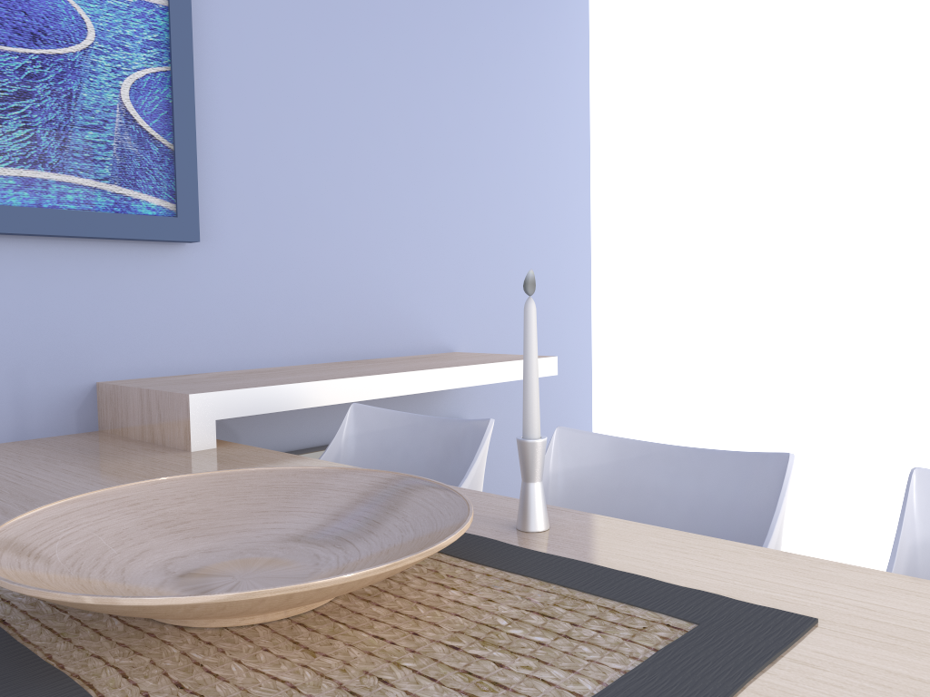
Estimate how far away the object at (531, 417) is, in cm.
107.6
